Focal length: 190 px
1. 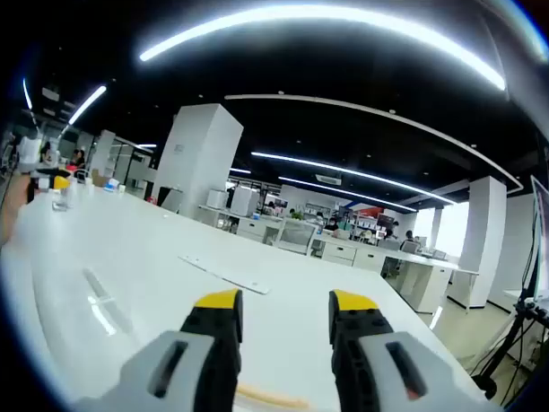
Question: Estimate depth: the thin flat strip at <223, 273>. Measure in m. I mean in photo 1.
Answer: 0.49 m

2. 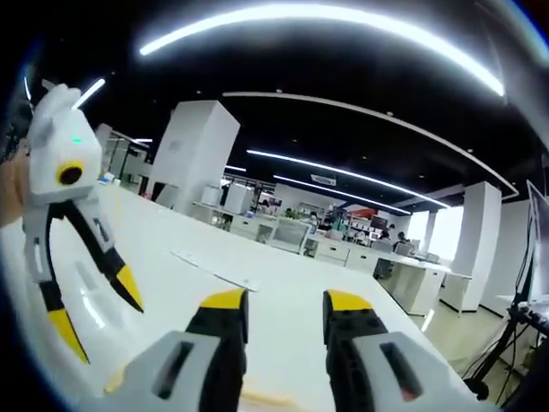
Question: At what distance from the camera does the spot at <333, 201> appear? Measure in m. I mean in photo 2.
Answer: 4.60 m

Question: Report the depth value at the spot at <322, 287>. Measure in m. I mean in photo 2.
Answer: 0.56 m

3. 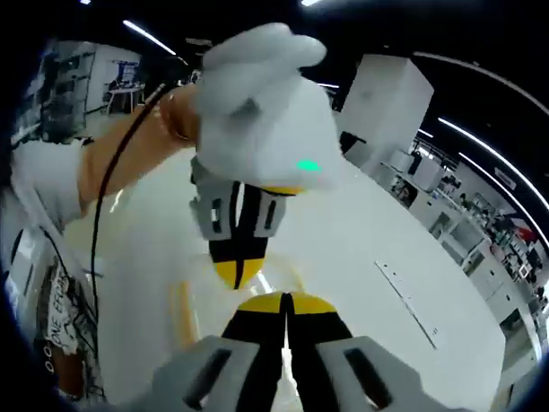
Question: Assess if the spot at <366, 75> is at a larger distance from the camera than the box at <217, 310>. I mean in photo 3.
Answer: Yes

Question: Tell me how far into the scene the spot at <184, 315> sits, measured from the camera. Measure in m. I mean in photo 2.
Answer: 0.24 m

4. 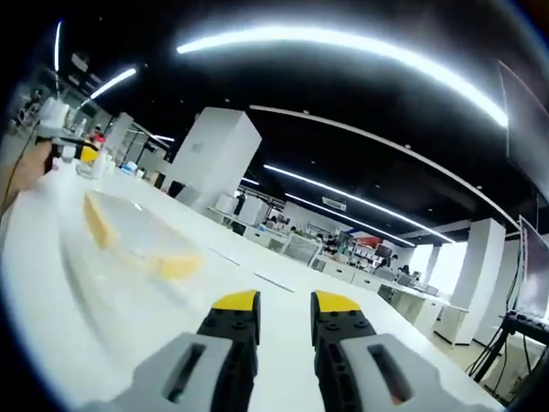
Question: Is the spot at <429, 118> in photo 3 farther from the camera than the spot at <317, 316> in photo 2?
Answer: Yes

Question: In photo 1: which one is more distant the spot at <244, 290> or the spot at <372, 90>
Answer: The spot at <372, 90>

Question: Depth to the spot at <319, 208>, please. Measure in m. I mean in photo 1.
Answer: 4.71 m

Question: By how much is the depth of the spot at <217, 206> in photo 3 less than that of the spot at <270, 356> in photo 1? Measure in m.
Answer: 0.07 m

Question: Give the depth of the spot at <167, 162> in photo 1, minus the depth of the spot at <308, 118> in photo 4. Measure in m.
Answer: 0.50 m

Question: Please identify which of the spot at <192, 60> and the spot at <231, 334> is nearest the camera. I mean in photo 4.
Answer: The spot at <231, 334>

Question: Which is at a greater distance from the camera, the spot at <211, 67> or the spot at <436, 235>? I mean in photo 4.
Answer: The spot at <436, 235>

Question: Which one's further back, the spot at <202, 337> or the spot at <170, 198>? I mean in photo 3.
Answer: The spot at <170, 198>

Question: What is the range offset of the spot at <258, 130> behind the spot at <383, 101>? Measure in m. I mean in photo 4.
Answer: 2.04 m

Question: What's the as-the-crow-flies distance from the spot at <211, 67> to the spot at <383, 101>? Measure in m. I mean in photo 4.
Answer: 2.61 m

